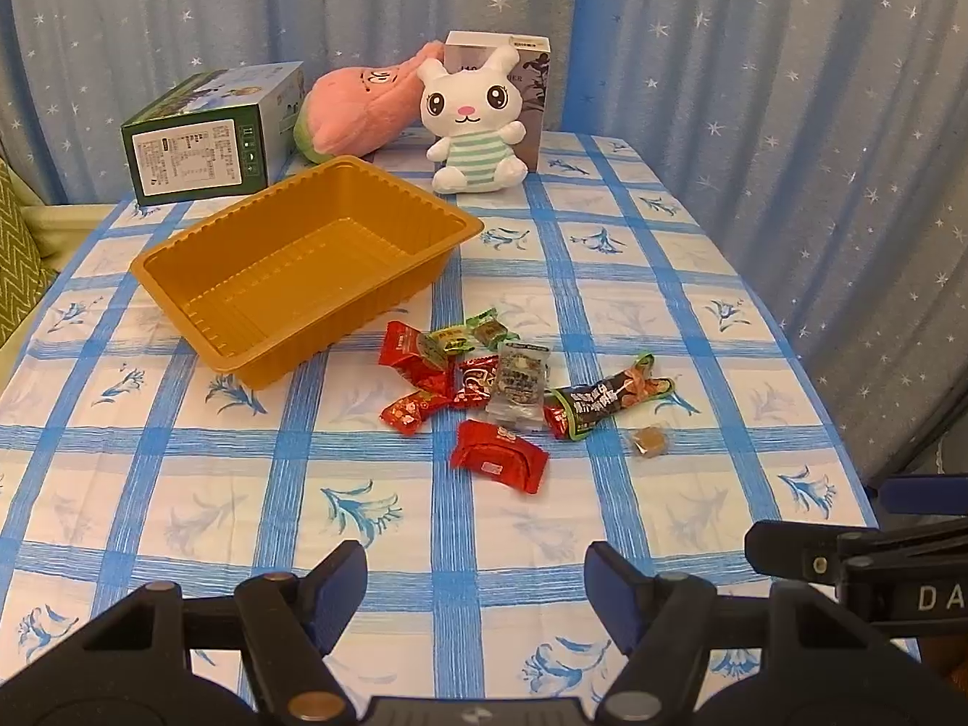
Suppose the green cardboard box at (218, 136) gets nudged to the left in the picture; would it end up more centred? no
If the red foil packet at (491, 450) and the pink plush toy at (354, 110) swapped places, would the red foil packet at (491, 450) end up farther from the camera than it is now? yes
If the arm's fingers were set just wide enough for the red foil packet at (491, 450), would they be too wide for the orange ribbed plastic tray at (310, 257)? no
